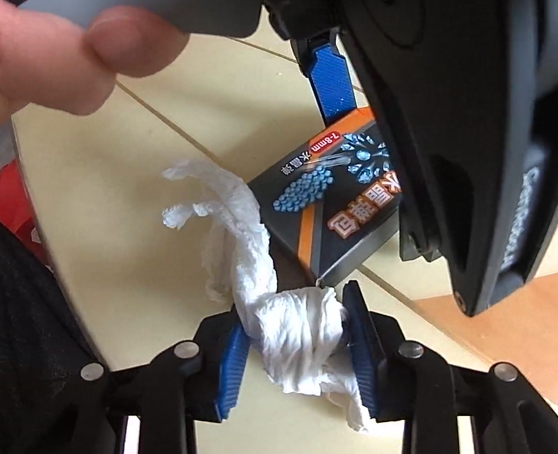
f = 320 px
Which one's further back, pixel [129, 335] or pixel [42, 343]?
Pixel [42, 343]
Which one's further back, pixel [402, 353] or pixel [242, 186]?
Pixel [242, 186]
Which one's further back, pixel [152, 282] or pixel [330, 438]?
Pixel [152, 282]
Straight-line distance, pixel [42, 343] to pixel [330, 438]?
309 mm
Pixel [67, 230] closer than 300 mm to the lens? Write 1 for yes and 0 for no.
1
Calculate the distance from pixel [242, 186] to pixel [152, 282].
74 mm
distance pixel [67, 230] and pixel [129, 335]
88 mm
